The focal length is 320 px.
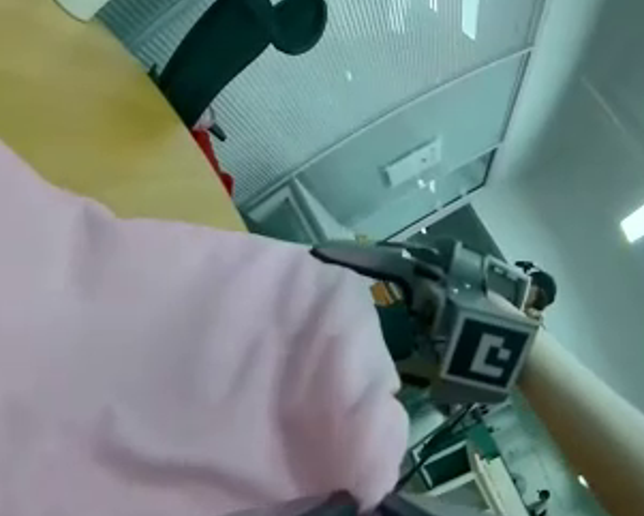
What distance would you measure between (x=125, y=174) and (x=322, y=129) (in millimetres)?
1473

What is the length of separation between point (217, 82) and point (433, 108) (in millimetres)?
1579

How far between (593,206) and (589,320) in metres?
1.232

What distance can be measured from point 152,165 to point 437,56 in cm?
164.1

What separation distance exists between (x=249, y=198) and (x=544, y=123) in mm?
2643

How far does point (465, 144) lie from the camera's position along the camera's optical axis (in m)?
2.438

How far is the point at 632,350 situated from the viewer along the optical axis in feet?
7.610

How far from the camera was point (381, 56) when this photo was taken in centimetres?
141.4

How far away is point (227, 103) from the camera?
4.276 ft

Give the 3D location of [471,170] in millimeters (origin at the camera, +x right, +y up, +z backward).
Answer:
(1414, 901, -2957)

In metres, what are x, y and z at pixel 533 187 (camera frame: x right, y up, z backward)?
(2.341, 0.903, -3.239)

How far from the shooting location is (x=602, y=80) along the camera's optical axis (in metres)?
2.017

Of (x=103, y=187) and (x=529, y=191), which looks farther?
(x=529, y=191)

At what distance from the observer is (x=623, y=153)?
84.24 inches

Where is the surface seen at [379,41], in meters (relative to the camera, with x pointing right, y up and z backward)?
(0.224, 0.962, -1.337)

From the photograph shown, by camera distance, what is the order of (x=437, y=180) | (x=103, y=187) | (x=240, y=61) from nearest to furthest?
(x=103, y=187) → (x=240, y=61) → (x=437, y=180)

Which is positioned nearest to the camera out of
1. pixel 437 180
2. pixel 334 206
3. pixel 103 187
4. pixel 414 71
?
pixel 103 187

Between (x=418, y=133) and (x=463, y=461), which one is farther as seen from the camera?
(x=463, y=461)

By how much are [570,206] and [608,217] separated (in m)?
0.466

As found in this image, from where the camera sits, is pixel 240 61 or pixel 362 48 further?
pixel 362 48

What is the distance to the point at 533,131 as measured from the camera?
2596mm

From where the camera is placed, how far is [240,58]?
2.216 feet

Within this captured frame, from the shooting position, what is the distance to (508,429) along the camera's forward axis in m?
2.894
